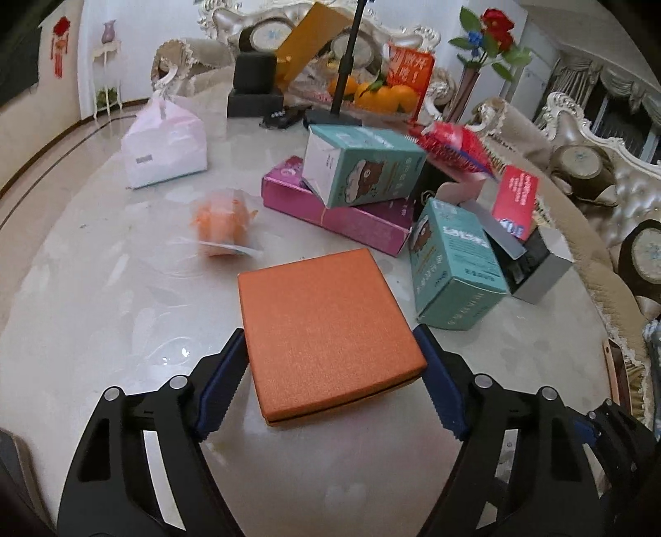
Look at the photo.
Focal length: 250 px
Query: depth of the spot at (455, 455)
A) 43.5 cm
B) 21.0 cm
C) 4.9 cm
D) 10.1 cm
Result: D)
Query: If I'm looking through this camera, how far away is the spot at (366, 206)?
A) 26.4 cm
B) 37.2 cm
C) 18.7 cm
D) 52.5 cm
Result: C)
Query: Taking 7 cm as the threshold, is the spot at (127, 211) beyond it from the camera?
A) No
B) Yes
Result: B)
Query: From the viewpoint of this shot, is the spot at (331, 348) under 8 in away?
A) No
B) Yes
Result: B)
